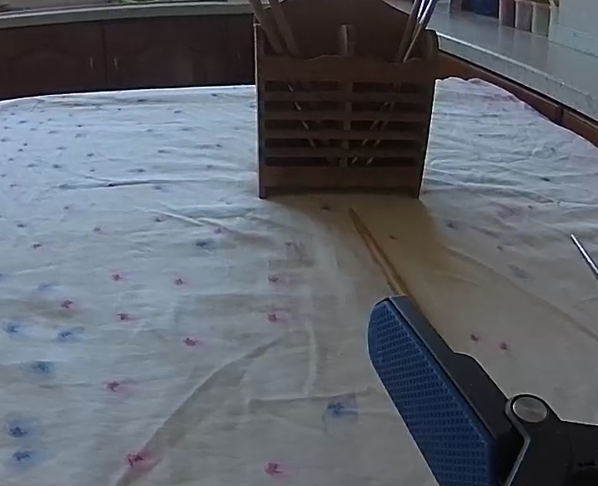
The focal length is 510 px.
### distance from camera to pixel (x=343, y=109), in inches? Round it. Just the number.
16

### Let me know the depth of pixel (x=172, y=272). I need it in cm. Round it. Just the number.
32

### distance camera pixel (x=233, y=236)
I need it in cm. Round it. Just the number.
36

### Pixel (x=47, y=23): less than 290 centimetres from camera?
Yes.

